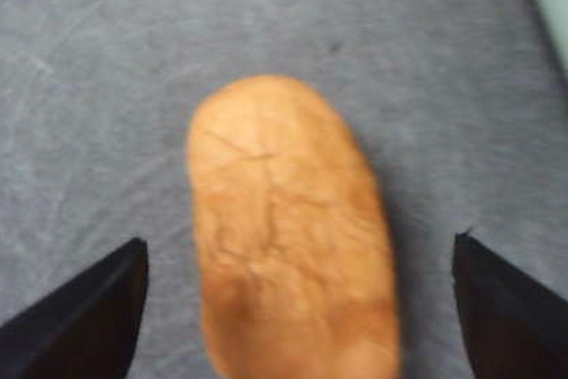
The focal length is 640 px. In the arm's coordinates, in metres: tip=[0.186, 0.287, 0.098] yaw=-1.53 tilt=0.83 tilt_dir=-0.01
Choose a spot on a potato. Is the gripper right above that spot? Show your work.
Potato: pixel (291, 250)
Spot straight below the gripper: (297, 282)
Error right in the picture ≈ -0.002 m
Error up in the picture ≈ 0.007 m
Picture right, in the arm's axes = (cos(yaw), sin(yaw)) = (cos(-1.53), sin(-1.53)) = (0.041, -0.999)
Picture up, in the arm's axes = (-sin(yaw), cos(yaw)) = (0.999, 0.041)
Move = error right × picture right + error up × picture up = -0.002 × (0.041, -0.999) + 0.007 × (0.999, 0.041) = (0.007, 0.002) m
Target = tip + move = (0.186, 0.287) + (0.007, 0.002) = (0.193, 0.289) m
Length of the move = √(0.007² + 0.002²) = 0.007 m
Lined up (within 0.02 m)? 0.007 < 0.02, so yes
